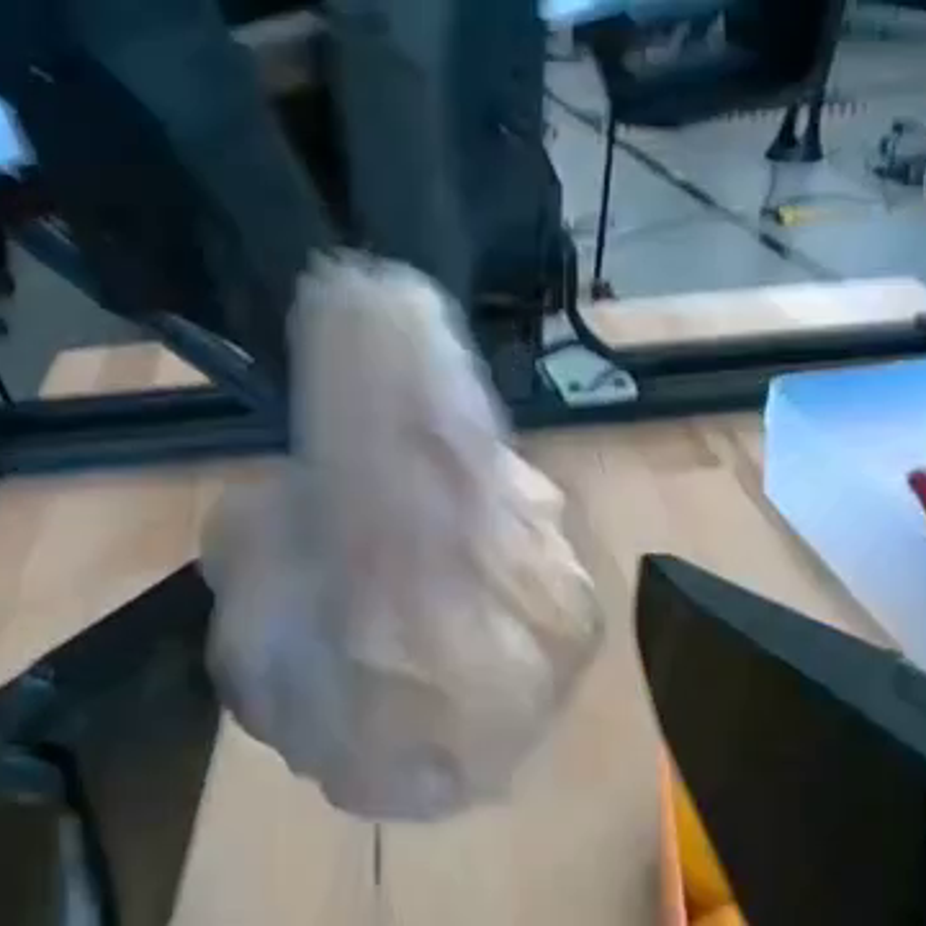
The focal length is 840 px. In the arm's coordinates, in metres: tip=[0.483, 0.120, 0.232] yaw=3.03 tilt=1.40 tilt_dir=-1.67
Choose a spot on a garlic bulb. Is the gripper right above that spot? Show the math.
Garlic bulb: at (399, 580)
Where the gripper would land: (428, 604)
Gap right in the picture ≈ -0.003 m
Gap up in the picture ≈ -0.015 m (measured parallel to the ground, though from here the point appears above the landing spot)
Picture right, in the arm's axes = (cos(yaw), sin(yaw)) = (cos(3.03), sin(3.03)) = (-0.994, 0.111)
Picture up, in the arm's axes = (-sin(yaw), cos(yaw)) = (-0.111, -0.994)
Move = gap right × picture right + gap up × picture up = -0.003 × (-0.994, 0.111) + (-0.015) × (-0.111, -0.994) = (0.005, 0.015) m
Goal = tip + move = (0.483, 0.120) + (0.005, 0.015) = (0.488, 0.135) m
Length of the move = √(0.005² + 0.015²) = 0.016 m
Lined up (within 0.02 m)? 0.016 < 0.02, so yes
